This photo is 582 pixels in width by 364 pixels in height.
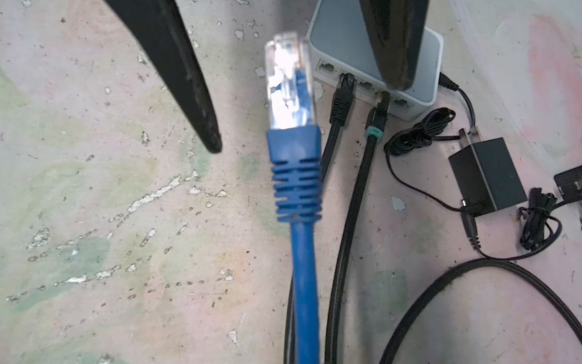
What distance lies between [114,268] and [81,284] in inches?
0.63

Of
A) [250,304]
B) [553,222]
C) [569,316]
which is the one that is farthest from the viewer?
[553,222]

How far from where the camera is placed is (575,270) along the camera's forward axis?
0.826 feet

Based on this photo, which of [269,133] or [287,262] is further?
[287,262]

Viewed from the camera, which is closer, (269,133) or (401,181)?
(269,133)

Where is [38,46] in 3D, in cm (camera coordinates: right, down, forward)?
(-14.8, -7.4, 19.9)

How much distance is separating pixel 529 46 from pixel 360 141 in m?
0.234

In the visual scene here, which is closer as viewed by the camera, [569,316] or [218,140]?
[218,140]

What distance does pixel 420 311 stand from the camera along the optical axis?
0.193 meters

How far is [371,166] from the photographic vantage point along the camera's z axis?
0.761 feet

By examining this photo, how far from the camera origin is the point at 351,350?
189 mm

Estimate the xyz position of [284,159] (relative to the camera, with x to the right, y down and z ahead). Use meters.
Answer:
(-0.001, -0.005, 0.077)

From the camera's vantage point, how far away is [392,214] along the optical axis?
0.736 feet

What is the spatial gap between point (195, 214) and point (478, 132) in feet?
0.740

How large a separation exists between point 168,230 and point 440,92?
0.239 metres

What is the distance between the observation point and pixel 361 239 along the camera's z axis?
0.697 ft

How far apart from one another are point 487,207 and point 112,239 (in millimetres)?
244

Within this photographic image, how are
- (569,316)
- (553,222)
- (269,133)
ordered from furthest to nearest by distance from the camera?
1. (553,222)
2. (569,316)
3. (269,133)

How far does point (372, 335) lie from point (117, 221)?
164 mm

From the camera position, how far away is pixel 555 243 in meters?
0.255

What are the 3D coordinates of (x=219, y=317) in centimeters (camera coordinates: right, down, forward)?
(-4.0, 7.1, 17.7)

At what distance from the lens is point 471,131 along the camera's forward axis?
0.261 meters

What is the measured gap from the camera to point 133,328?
0.165 meters
